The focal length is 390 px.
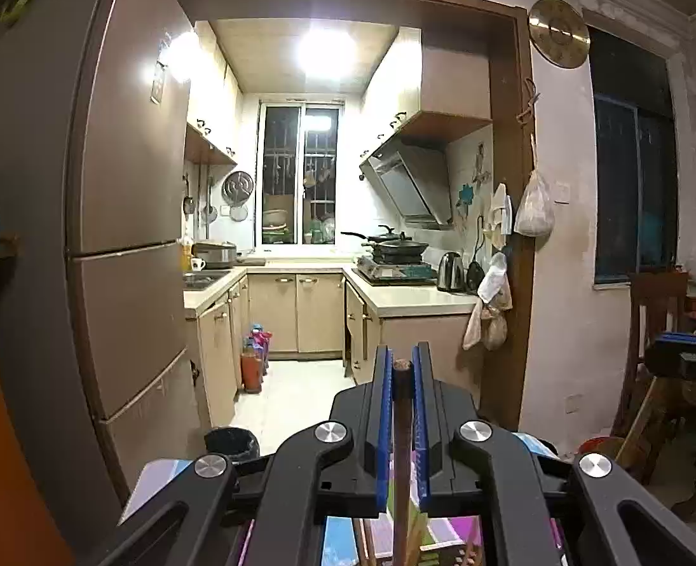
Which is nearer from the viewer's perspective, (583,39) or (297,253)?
(583,39)

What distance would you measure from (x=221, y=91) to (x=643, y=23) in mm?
2754

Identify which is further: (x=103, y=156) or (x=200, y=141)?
(x=200, y=141)

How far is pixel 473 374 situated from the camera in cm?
180.1

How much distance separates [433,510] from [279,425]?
2285 millimetres

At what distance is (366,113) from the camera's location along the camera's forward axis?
2.97 metres

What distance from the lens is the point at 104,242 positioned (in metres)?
0.72

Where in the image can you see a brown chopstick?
(402, 462)

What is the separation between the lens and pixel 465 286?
2007mm

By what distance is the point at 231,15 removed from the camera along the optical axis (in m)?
1.37

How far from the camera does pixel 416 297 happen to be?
189.3cm

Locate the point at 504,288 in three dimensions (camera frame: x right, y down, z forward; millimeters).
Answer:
(639, 28, 1516)

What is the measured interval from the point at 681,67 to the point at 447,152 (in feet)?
5.41

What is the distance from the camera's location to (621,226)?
1.58 m

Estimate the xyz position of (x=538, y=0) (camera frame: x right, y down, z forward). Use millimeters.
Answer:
(807, -1247, 1245)

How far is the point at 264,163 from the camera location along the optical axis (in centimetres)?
345.7

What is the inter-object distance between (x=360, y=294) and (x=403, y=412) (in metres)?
2.06

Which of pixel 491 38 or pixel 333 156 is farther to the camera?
pixel 333 156
